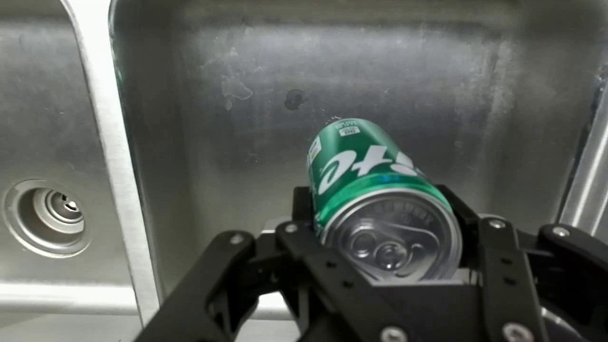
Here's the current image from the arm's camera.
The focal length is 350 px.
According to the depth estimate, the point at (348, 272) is 3.5 inches from the camera.
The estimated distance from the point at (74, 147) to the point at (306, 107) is 11.1 inches.
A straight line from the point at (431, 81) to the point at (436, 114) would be 1.4 inches long.
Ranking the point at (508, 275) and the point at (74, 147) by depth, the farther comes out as the point at (74, 147).
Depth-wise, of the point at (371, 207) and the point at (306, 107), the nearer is the point at (371, 207).
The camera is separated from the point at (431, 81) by 14.7 inches.
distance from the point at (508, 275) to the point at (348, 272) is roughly 1.6 inches
